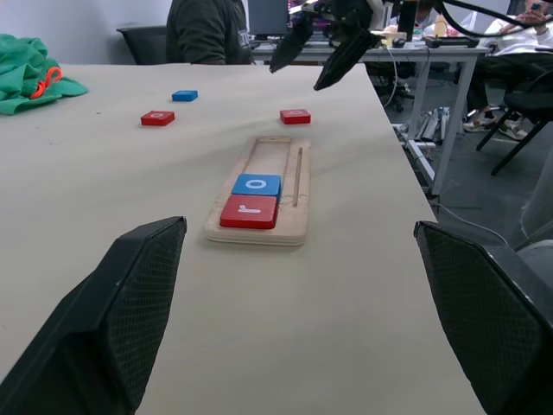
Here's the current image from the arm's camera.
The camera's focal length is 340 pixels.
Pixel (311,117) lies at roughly 16 inches from the camera.
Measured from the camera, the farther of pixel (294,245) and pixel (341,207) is pixel (341,207).
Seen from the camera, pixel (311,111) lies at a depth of 17 inches.
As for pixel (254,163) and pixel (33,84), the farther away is pixel (33,84).
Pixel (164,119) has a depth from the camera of 15 inches.
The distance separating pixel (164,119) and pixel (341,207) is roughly 10 inches.
